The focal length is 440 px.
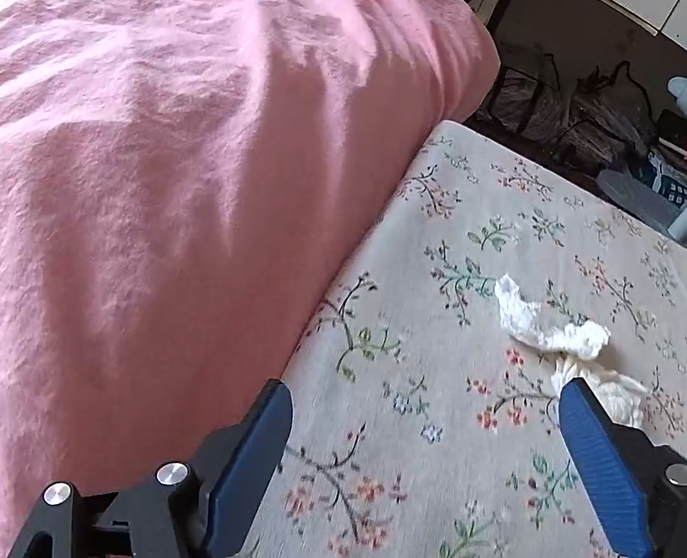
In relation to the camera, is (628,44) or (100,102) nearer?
(100,102)

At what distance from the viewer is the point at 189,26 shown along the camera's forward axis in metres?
0.257

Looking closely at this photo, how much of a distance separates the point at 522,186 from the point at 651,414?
7.96 inches

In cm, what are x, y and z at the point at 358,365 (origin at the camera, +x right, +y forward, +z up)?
(0.6, 19.3, -3.8)

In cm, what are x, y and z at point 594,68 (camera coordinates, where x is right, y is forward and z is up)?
(89.4, 128.6, 79.0)

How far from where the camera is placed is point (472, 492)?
165 millimetres

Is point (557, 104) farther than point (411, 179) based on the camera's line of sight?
Yes

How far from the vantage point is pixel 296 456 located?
6.30 inches

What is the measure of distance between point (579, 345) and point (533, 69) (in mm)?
1380

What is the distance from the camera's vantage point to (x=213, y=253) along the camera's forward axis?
171 mm

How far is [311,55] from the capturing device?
10.60 inches

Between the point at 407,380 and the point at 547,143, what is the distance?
4.449 ft

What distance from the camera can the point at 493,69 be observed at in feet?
1.750

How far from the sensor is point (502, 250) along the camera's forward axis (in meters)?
0.269

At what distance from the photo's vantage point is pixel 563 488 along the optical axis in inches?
6.80

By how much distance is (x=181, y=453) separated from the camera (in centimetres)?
13.6

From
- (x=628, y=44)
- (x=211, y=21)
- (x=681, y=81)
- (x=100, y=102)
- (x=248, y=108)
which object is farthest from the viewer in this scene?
(x=628, y=44)

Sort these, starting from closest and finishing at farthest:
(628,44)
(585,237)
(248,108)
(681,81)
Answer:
(248,108) < (585,237) < (681,81) < (628,44)

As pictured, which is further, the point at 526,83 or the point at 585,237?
the point at 526,83

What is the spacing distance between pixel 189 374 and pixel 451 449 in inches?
4.43

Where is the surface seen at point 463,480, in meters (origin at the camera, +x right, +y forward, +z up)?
(0.048, 0.168, -0.086)

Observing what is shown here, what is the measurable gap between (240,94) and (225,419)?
0.532 ft

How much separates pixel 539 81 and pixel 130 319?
1441 mm
